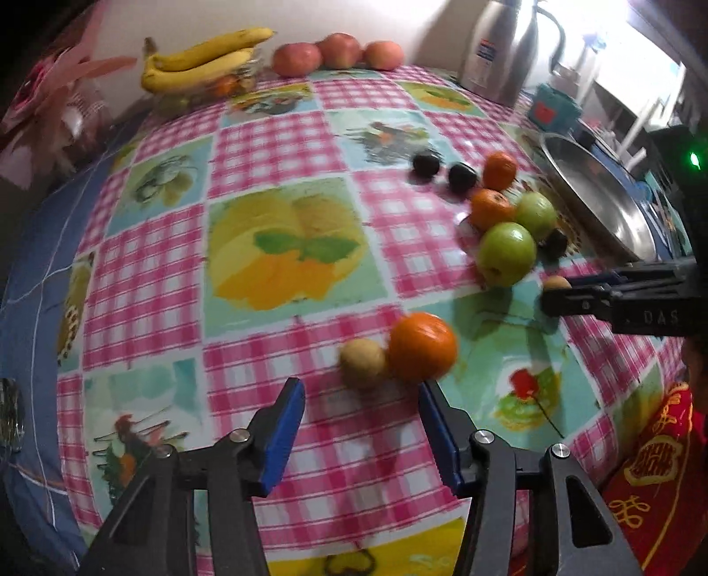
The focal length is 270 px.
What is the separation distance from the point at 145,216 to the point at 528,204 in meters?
0.33

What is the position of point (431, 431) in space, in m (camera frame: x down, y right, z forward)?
(0.043, 0.026, 0.089)

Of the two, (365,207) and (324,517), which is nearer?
(324,517)

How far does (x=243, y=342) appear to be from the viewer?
0.14 m

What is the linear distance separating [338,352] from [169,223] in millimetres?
173

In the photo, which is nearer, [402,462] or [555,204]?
[402,462]

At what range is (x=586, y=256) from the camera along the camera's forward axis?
0.660 ft

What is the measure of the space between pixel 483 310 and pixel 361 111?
0.850 ft

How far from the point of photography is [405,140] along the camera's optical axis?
0.768 feet

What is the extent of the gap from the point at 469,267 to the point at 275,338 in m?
0.14

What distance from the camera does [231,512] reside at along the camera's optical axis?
0.140ft

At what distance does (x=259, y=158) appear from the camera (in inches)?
8.18

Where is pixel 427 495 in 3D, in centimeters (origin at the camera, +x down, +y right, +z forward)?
(9.3, 3.5, 11.3)

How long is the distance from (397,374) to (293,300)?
7.3cm

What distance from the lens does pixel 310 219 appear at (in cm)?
18.2

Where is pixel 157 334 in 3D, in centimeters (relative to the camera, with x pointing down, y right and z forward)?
(1.4, -13.0, 14.0)

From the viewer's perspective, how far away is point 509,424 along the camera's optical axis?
0.13 metres

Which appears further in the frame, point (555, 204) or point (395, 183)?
point (555, 204)

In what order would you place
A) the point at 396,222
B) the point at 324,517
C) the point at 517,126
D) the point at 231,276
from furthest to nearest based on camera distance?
the point at 517,126
the point at 396,222
the point at 231,276
the point at 324,517

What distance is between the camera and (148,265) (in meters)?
0.16

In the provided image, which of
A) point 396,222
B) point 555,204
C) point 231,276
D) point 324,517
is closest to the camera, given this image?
point 324,517

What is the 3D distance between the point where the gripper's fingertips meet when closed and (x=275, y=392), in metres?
0.04

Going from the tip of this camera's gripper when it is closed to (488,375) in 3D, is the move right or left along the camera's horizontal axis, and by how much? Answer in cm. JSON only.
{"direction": "right", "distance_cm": 7.7}

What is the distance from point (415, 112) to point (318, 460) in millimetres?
360

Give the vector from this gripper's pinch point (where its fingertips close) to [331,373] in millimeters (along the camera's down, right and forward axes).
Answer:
(-2, -14, 11)

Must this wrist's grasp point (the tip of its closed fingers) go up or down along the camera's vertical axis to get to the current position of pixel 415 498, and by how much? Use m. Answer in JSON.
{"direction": "down", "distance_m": 0.059}

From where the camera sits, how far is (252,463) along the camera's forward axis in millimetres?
63
